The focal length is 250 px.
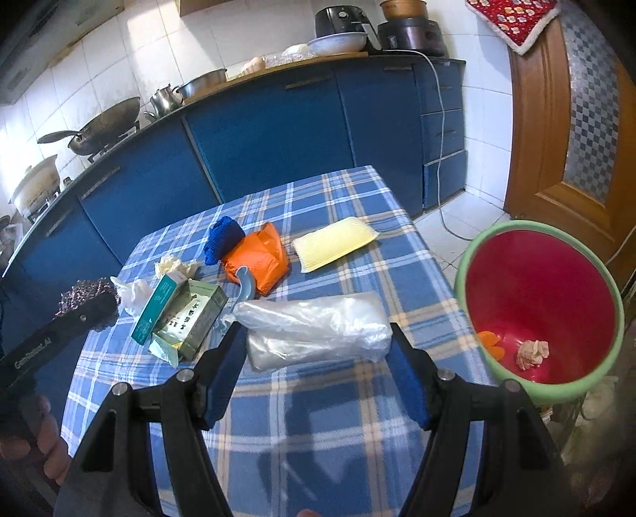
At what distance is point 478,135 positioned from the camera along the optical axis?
934 millimetres

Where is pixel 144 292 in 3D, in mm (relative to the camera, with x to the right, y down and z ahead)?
(-205, 35, 241)

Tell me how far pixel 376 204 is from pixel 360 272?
5.09 inches

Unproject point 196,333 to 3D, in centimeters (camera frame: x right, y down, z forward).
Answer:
(-12.1, 7.1, 21.9)

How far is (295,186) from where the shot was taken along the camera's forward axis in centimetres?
43.9

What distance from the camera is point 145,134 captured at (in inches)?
17.73

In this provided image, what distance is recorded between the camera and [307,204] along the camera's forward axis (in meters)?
0.377

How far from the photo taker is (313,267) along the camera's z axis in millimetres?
251

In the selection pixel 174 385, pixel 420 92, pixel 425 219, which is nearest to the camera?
pixel 174 385

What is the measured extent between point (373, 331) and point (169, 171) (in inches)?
26.16

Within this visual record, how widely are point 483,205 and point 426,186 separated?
1.371 ft

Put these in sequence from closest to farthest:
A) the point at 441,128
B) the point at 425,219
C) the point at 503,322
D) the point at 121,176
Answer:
1. the point at 503,322
2. the point at 121,176
3. the point at 441,128
4. the point at 425,219

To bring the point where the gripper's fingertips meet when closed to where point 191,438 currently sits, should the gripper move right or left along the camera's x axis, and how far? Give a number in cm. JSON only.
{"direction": "left", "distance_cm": 3.3}

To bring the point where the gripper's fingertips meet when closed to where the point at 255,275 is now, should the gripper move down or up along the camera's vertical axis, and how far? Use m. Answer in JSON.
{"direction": "up", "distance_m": 0.024}

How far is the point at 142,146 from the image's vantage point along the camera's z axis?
0.462m

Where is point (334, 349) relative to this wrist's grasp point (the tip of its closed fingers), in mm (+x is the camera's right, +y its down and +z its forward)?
(8, 2, -26)

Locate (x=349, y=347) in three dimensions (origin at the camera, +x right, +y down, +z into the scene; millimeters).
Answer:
(15, 37, 102)

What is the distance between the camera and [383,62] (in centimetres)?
61.9

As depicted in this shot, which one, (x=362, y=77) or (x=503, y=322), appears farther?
(x=362, y=77)

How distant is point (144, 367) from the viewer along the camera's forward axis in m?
0.217

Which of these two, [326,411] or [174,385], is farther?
[326,411]

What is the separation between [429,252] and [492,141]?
1.181m

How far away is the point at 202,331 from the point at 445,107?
4.055 feet

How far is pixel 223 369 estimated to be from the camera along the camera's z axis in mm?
76

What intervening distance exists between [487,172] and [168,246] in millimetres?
1442

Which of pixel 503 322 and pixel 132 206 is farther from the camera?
pixel 132 206

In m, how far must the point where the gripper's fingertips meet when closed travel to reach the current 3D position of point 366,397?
0.074
